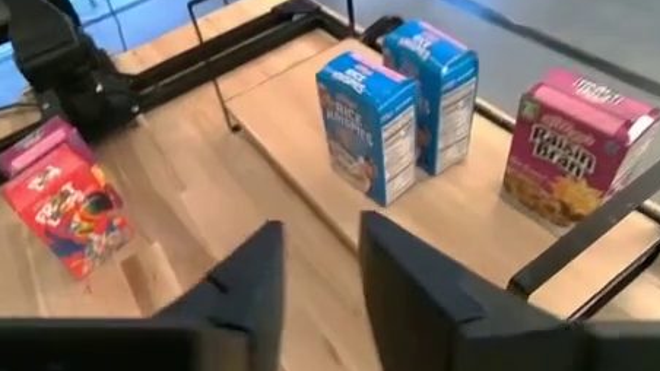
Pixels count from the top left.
[request] Estimate how far the blue box at 367,95 sits to the left or right of the gripper tips.
A. left by 5.8 cm
B. right by 5.8 cm
[reply] B
[request] Which is the shorter reach from the fingertips, the red box at 59,192 or the Raisin Bran box at 584,127?
A. the red box
B. the Raisin Bran box
[reply] B
[request] What's the along-axis gap between the gripper tips and the blue box at 367,95?
A. 102.0 cm
B. 51.1 cm
C. 25.6 cm
D. 203.7 cm
[reply] C
